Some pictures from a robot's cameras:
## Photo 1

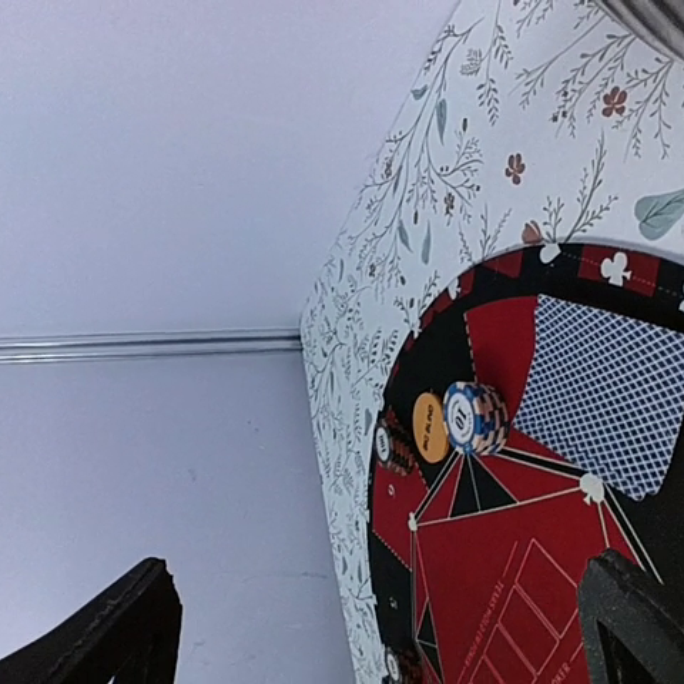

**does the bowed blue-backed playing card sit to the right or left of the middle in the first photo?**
Right.

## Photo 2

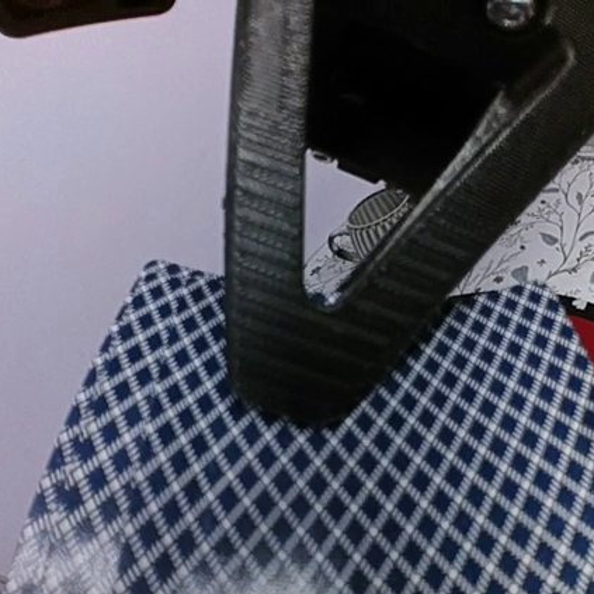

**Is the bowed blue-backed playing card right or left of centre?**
Right.

